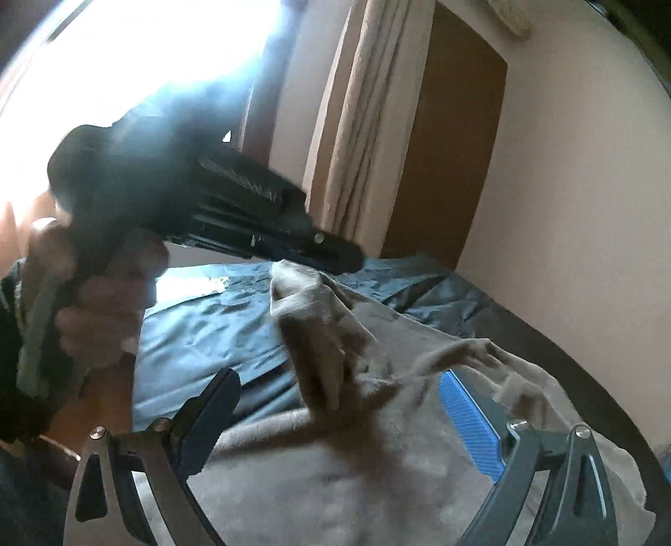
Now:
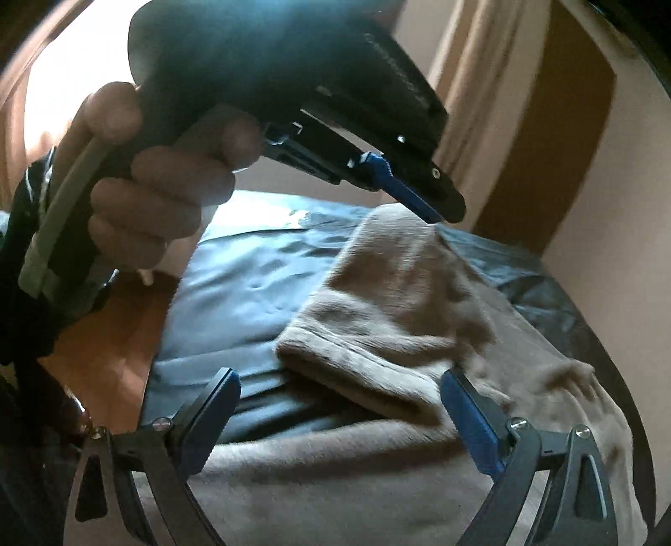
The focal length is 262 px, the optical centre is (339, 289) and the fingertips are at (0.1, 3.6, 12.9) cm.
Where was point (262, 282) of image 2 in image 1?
[194, 339]
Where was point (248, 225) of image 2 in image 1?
[176, 298]
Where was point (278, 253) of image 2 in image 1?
[201, 316]
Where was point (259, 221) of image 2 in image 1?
[184, 293]
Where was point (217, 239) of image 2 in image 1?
[156, 313]
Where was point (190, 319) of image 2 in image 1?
[150, 374]
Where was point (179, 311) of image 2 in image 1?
[141, 370]
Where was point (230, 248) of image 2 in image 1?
[166, 319]
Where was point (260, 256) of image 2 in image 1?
[189, 320]
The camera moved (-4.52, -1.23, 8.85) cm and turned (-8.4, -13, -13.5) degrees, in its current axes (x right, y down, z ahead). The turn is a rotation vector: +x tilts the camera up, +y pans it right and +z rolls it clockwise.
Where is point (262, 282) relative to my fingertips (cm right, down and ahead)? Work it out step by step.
In image 1: (194, 339)
Lens distortion: too large to triangulate
Depth ≈ 25.5 cm
Right of the camera ≈ -7.8 cm
Down from the camera ≈ -0.7 cm
Offset = (right, down, depth) - fingertips = (-7.8, -0.7, 25.5) - (0.1, 3.6, 12.9) = (-7.9, -4.3, 12.6) cm
Is that point where the fingertips would close? no
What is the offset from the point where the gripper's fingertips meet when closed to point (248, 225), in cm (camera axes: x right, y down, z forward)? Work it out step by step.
In image 1: (176, 298)
Lens distortion: too large to triangulate
Depth ≈ 32.0 cm
Right of the camera ≈ -11.8 cm
Down from the camera ≈ -8.4 cm
Offset = (right, down, depth) - fingertips = (-11.8, -8.4, 32.0) - (0.1, 3.6, 12.9) = (-11.9, -12.0, 19.1) cm
Is that point where the fingertips would close? no
